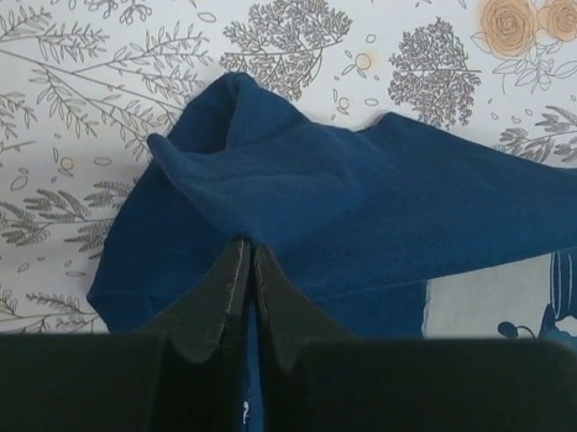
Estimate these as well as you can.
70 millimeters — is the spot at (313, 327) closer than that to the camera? no
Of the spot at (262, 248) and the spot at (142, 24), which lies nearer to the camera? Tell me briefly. Should be the spot at (262, 248).
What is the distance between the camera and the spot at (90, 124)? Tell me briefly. Depth: 226 millimeters.
